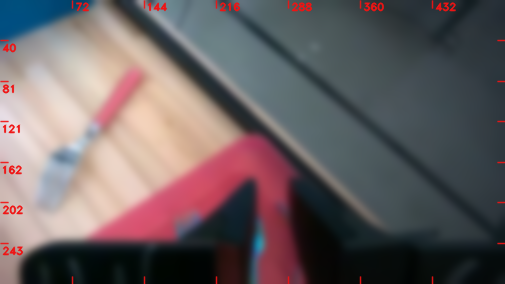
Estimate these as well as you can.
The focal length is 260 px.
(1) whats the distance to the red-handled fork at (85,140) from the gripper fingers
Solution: approximately 25.0 centimeters
